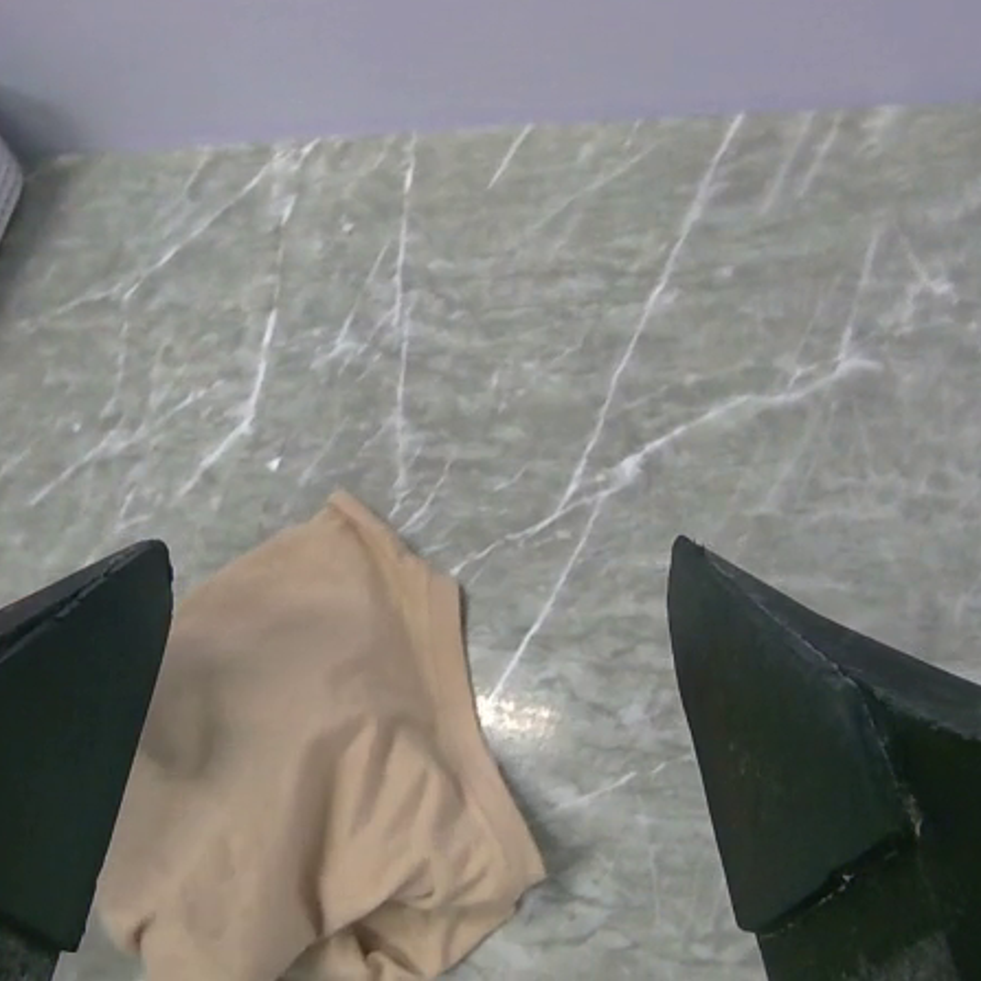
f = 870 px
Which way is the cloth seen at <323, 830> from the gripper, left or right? Left
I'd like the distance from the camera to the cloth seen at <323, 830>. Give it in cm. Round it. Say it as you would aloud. Forty-one centimetres
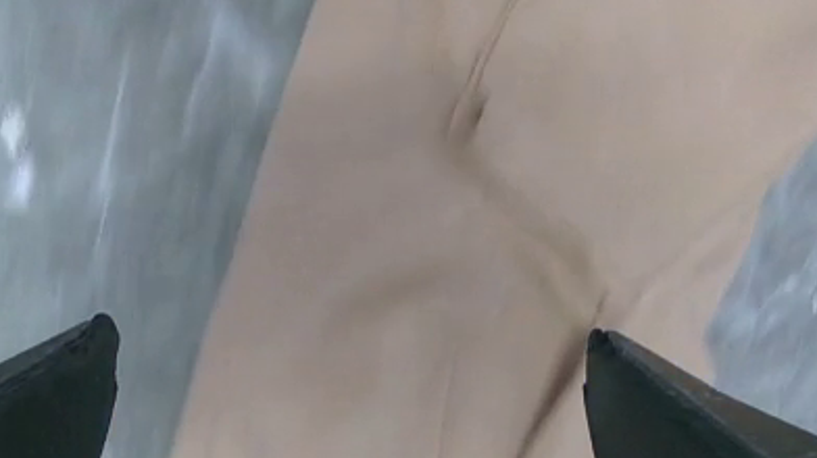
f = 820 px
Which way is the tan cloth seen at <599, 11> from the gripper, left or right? Right
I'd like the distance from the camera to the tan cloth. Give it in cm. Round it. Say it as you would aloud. Thirty-five centimetres
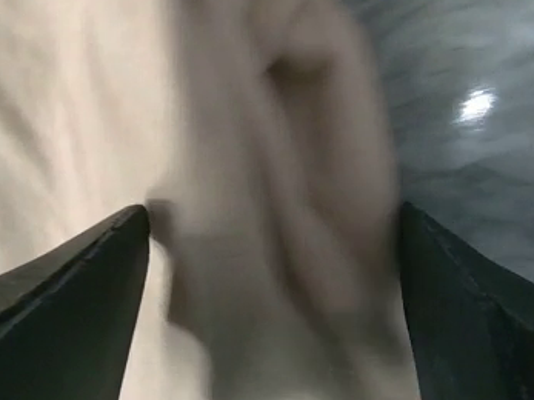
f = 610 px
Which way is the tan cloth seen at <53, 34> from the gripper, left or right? Left
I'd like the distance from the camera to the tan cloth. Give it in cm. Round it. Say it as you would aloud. Fifteen centimetres
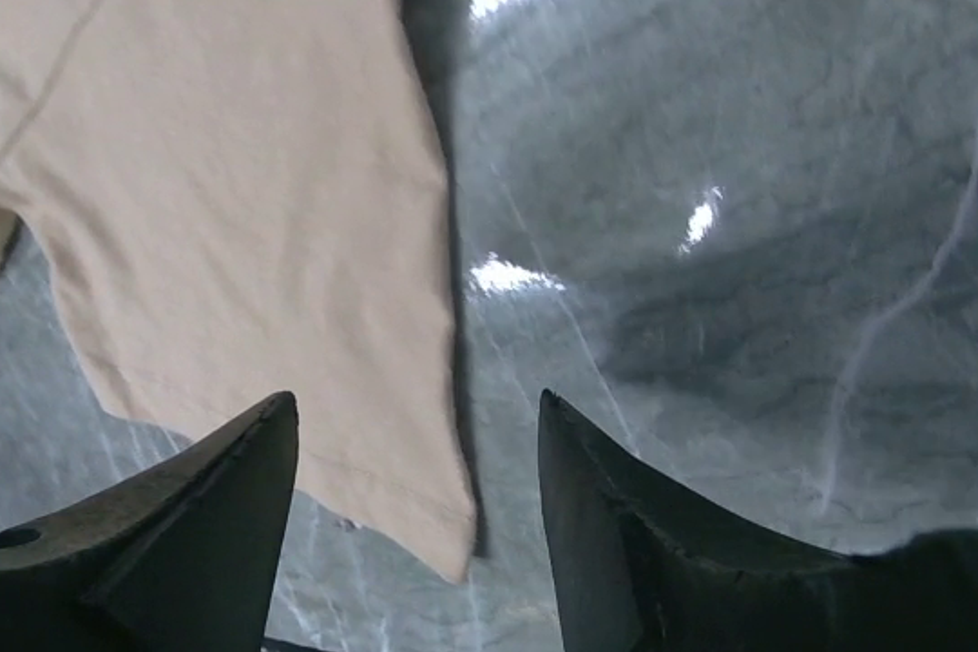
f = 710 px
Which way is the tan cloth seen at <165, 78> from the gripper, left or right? Left
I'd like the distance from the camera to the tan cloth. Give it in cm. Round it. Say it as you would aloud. Nineteen centimetres
